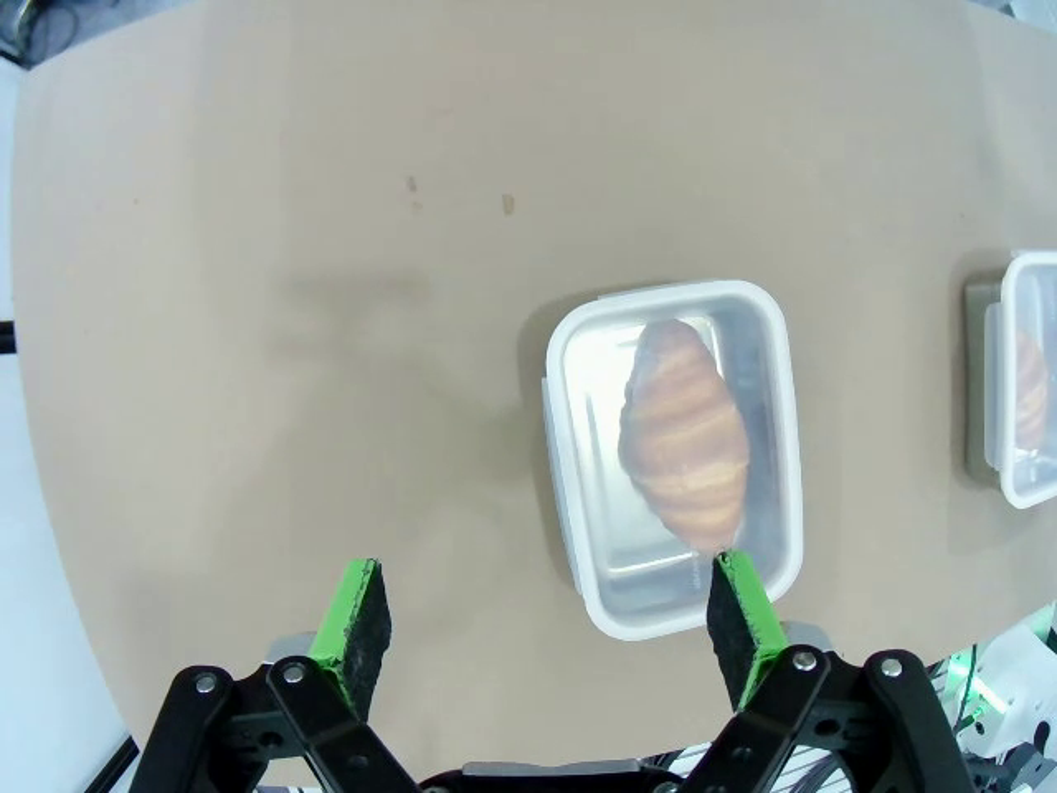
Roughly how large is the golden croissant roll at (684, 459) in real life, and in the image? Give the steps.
Physical span ≈ 13.3 cm
Edges: (684, 324), (684, 541)
Span in the image = 541 − 324 = 217 px
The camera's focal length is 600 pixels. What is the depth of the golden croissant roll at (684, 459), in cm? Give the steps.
Distance from the camera = focal length × physical span ÷ span in the image = 600 × 13.3 ÷ 217 = 36.8 cm
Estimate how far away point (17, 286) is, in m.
0.320
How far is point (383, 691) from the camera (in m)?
0.379
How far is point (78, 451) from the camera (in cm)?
34.0
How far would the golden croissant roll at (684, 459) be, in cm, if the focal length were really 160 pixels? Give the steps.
Distance from the camera = focal length × physical span ÷ span in the image = 160 × 13.3 ÷ 217 = 9.8 cm
